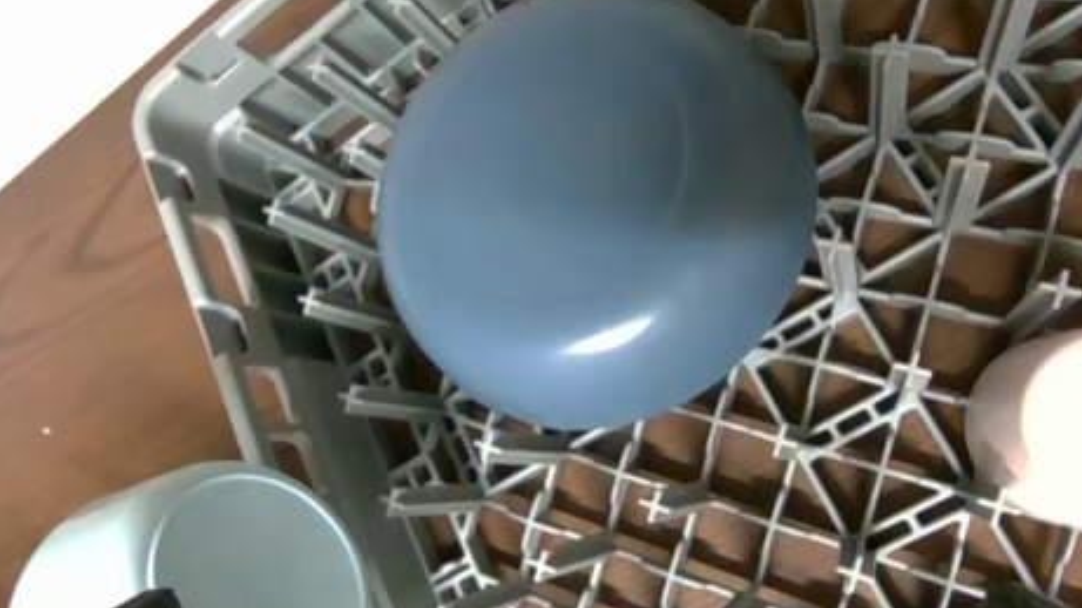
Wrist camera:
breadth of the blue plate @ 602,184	18 cm.
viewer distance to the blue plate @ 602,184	29 cm.
